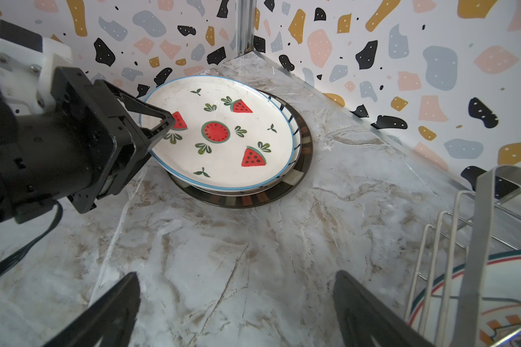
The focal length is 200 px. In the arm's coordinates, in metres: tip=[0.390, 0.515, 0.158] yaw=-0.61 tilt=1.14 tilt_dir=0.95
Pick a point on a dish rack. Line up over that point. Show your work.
Dish rack: pixel (470, 298)
Where the gripper would land: (232, 310)
Gap right in the image ≈ 0.140 m
Gap up in the image ≈ -0.003 m
Image right, in the arm's axes = (cos(yaw), sin(yaw)) = (cos(-0.61), sin(-0.61)) = (0.820, -0.573)
Image up, in the arm's axes = (-sin(yaw), cos(yaw)) = (0.573, 0.820)
Move = gap right × image right + gap up × image up = 0.140 × (0.820, -0.573) + (-0.003) × (0.573, 0.820) = (0.113, -0.083) m
Goal = tip + move = (0.390, 0.515) + (0.113, -0.083) = (0.503, 0.432) m
Distance to move = √(0.113² + (-0.083)²) = 0.140 m
Lined up before moving (within 0.02 m)? 0.140 ≥ 0.02, so no
